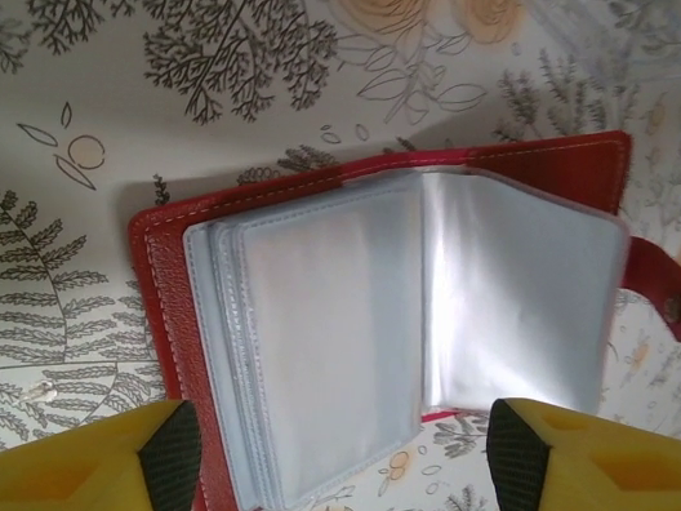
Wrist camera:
### camera to the card holder at pixel (169,278) distance pls
around 12 cm

### From the camera's point of view, is the spot at pixel (125,38) or the spot at pixel (163,347) farther away?
the spot at pixel (163,347)

### Nearer to camera: the spot at pixel (125,257), or the spot at pixel (392,116)?
the spot at pixel (125,257)

### distance from camera to the spot at pixel (197,172)?
around 12 cm

### ok so the spot at pixel (537,351) and the spot at pixel (352,198), which one is further away from the camera in this shot
the spot at pixel (537,351)

### Estimate the true distance between the card holder at pixel (169,278) and the spot at pixel (163,347).
around 2 cm

### Measure the spot at pixel (352,198) to the spot at pixel (537,351), straight line.
around 8 cm

